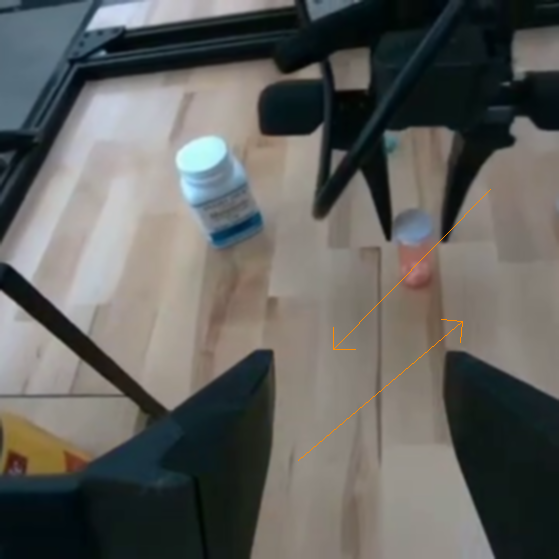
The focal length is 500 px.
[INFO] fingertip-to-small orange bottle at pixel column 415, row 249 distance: 23.2 cm
